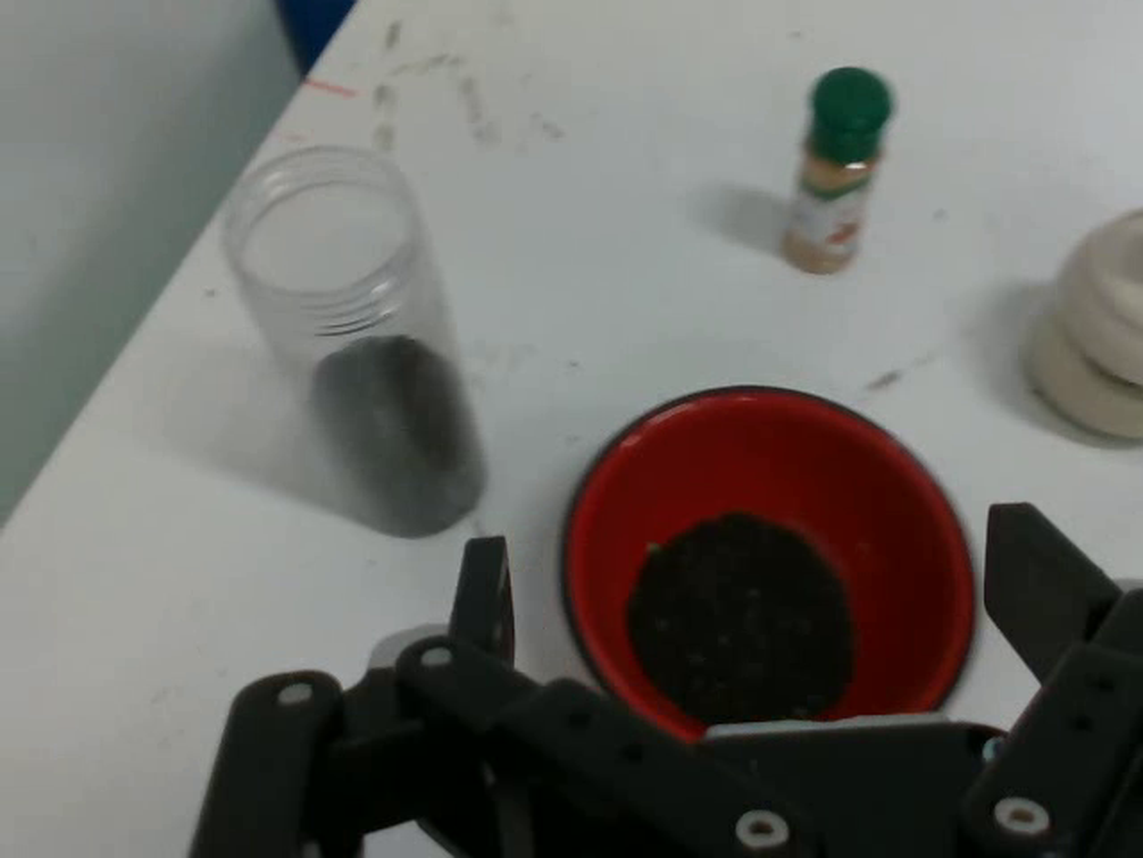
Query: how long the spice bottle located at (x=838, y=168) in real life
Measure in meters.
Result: That's around 0.101 meters.
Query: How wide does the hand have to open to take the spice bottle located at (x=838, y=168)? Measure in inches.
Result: About 1.2 inches, judging by the image.
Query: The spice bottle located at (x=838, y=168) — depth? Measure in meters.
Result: Close to 0.474 meters.
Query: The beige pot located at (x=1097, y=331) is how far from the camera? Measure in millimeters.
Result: It's about 435 millimeters away.
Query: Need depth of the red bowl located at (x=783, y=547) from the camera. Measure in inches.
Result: 17.9 inches or so.
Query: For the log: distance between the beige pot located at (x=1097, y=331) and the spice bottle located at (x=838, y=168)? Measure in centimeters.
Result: Just about 12.6 centimeters.
